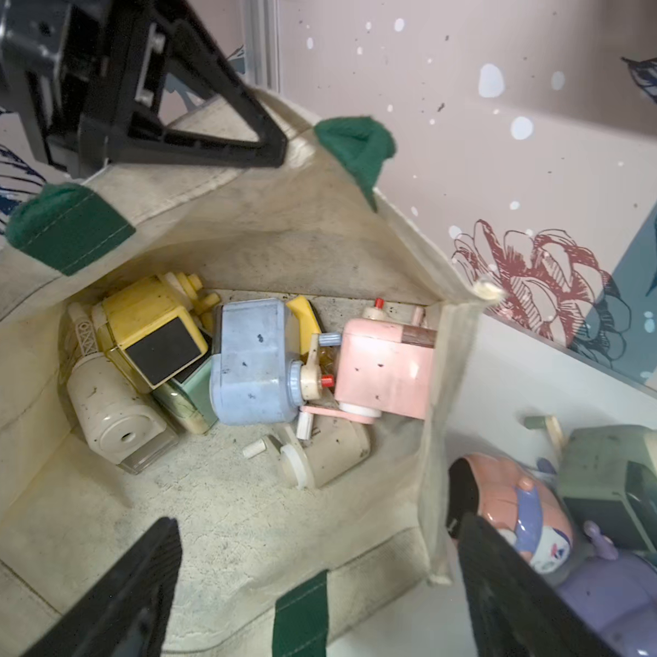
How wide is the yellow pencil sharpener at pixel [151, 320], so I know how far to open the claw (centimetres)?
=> Approx. 8.8 cm
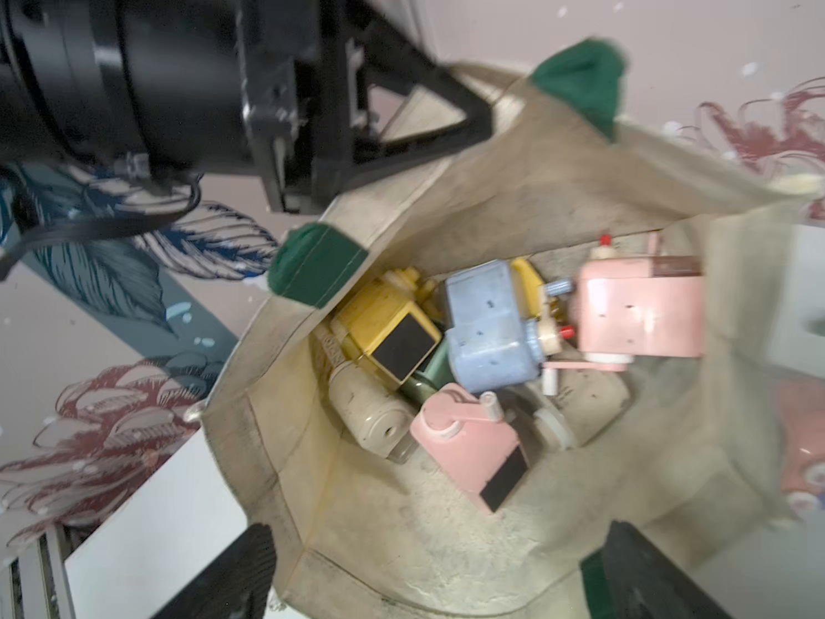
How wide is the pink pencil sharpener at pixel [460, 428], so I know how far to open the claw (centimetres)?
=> Approx. 5.6 cm
